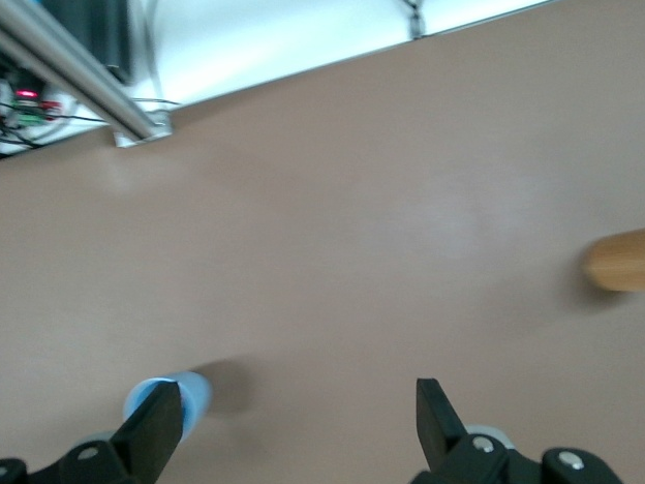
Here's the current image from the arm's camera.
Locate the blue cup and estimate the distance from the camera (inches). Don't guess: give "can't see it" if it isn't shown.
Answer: (x=196, y=396), 20 inches
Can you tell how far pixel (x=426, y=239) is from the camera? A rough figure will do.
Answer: It's about 23 inches away.
